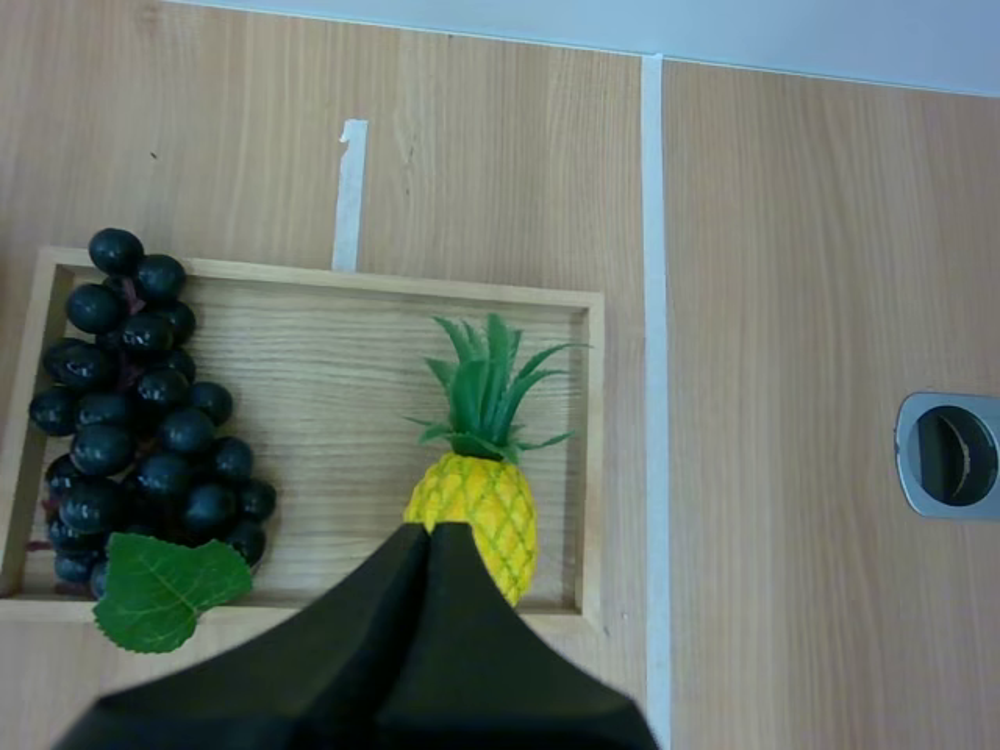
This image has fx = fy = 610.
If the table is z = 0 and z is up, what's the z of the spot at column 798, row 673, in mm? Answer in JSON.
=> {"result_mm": 0}
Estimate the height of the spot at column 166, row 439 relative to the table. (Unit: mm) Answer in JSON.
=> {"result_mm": 49}
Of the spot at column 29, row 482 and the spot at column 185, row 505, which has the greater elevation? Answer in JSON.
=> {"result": "spot at column 185, row 505"}
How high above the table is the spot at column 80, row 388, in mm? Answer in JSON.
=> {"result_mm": 47}
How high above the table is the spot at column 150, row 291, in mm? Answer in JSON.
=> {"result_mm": 39}
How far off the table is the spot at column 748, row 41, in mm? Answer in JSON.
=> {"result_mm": 19}
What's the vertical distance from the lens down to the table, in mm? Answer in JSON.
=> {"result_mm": 305}
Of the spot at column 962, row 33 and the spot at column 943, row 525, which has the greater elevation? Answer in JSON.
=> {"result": "spot at column 962, row 33"}
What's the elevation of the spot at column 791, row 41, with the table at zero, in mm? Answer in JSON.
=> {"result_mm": 23}
